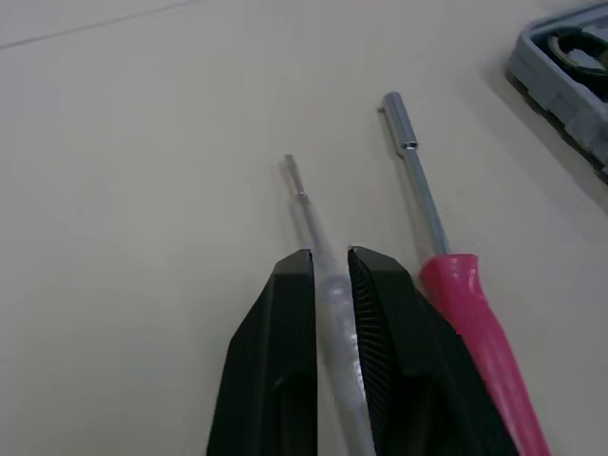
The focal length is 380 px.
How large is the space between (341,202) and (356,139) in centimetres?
3.7

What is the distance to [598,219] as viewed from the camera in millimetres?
152

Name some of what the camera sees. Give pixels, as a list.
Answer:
- clear screwdriver [318, 237]

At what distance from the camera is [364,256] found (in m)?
0.088

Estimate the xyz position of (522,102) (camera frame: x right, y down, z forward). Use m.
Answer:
(0.113, -0.066, 0.187)

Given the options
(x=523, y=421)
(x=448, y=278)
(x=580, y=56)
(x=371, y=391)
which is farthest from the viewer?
(x=580, y=56)

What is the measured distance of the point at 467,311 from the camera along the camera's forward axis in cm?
12.1

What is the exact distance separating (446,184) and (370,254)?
0.286 feet

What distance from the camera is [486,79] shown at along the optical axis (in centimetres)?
19.6

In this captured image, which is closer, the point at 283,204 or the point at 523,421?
the point at 523,421

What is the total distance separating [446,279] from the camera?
0.127 metres

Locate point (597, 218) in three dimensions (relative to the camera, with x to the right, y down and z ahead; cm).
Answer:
(12.4, -0.6, 15.2)

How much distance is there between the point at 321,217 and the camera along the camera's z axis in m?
0.152

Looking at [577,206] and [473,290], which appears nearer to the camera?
[473,290]

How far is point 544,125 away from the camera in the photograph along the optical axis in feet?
0.585

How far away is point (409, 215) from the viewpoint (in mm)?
151
